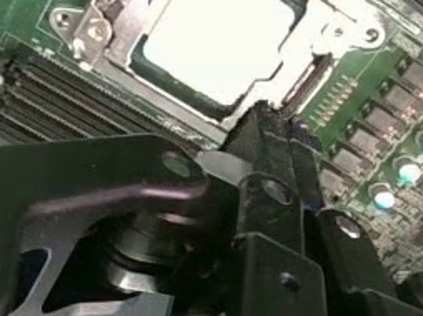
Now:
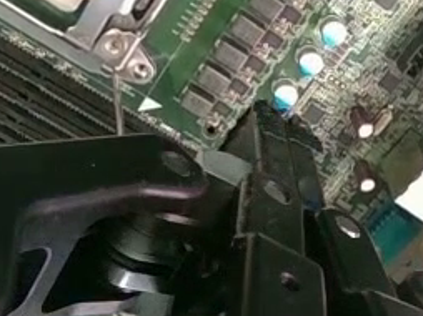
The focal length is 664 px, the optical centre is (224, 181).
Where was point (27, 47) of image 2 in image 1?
[179, 131]
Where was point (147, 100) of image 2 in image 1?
hidden
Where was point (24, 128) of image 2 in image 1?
hidden
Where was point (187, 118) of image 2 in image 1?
hidden
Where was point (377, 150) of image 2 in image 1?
out of view
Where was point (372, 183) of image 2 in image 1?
out of view
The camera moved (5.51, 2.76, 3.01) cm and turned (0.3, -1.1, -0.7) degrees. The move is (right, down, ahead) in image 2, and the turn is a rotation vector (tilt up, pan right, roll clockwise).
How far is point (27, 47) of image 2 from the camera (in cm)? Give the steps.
Match in image 1: (179, 131)
Lens distortion: small
Corrected for the turn = (179, 131) rotated by (-0.3, 1.1, 0.7) degrees = (192, 134)
Disparity in x = 192 - 27 = 165 px
Pixels from centre = 192 - 224 = -32 px
Depth = (focal length * move right - pixels from centre * move ahead) / disparity = (664 * 5.51 - (-32) * 3.01) / 165 = (3658.64 - (-96.32)) / 165 = 3754.96 / 165 = 22.8 cm
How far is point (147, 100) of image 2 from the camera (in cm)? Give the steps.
Match in image 1: hidden, so can't triangulate
Estimated depth ~ 23.4 cm
